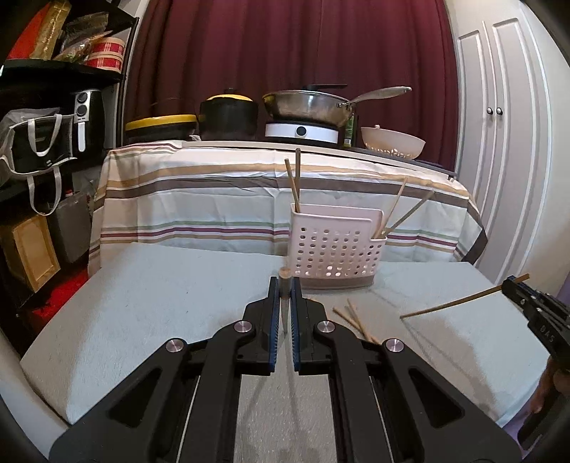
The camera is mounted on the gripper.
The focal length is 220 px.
Looking at this photo, what's the depth of pixel x=143, y=87?
[A] 9 centimetres
[B] 37 centimetres
[C] 18 centimetres
[D] 76 centimetres
D

Looking at this photo, what's the depth of pixel x=267, y=92?
[A] 89 centimetres
[B] 165 centimetres
[C] 309 centimetres
[D] 577 centimetres
A

Looking at this photo, what's the depth of pixel x=380, y=304?
[A] 36 centimetres
[B] 84 centimetres
[C] 55 centimetres
A

Looking at this photo, what's the depth of pixel x=188, y=241?
[A] 117 centimetres
[B] 60 centimetres
B

Looking at this photo, what's the depth of pixel x=332, y=102?
[A] 55 centimetres
[B] 33 centimetres
A

Looking at this photo, what's the depth of pixel x=446, y=287?
[A] 109 centimetres
[B] 66 centimetres
[C] 40 centimetres
[D] 181 centimetres
C

What is the depth value of pixel x=455, y=220?
[A] 27 centimetres
[B] 14 centimetres
[C] 53 centimetres
[D] 103 centimetres
C

